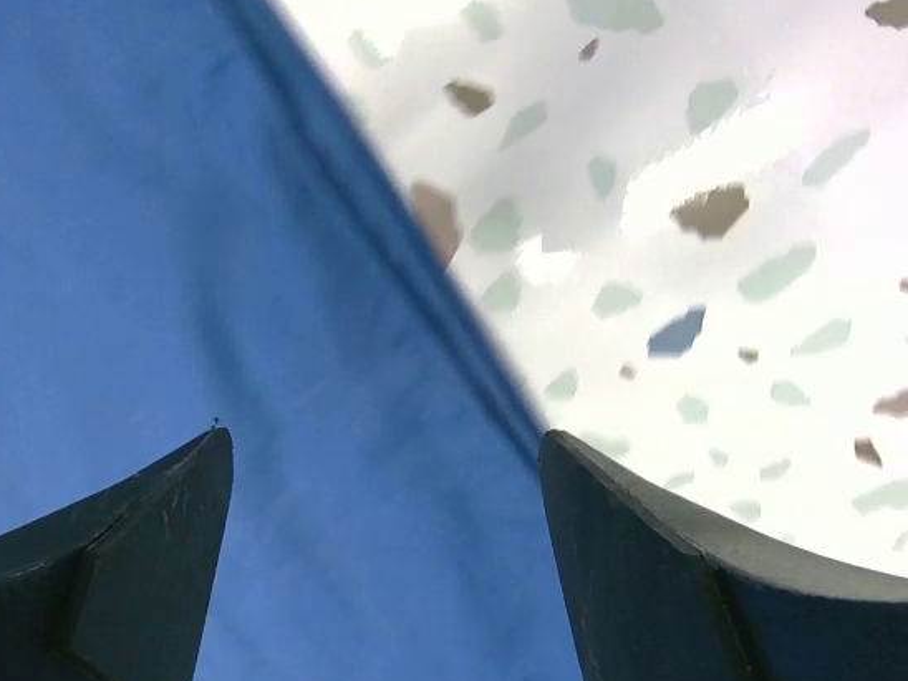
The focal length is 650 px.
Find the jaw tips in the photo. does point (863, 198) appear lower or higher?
higher
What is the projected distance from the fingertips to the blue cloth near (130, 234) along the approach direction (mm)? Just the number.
85
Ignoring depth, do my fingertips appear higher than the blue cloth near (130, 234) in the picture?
no
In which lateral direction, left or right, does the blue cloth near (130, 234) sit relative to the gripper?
left
